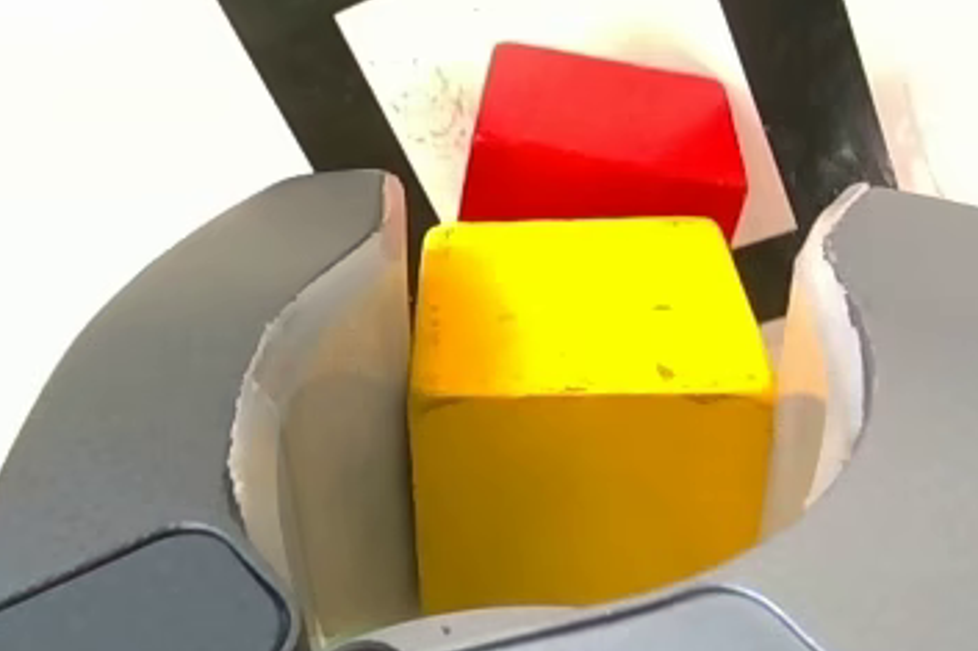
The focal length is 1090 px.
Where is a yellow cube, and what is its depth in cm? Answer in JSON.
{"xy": [588, 408], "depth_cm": 10.9}
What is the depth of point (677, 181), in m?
0.15
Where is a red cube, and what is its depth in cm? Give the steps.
Position in the image: (583, 137)
Opposite edges: (477, 131), (737, 150)
Size in pixels = sqrt((737 - 477)^2 + (150 - 131)^2) = 261 px
Actual size: about 3.9 cm
Distance from the camera = focal length * actual size / size in pixels = 1090 * 3.9 / 261 = 16.3 cm
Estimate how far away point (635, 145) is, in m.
0.16
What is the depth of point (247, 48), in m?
0.20
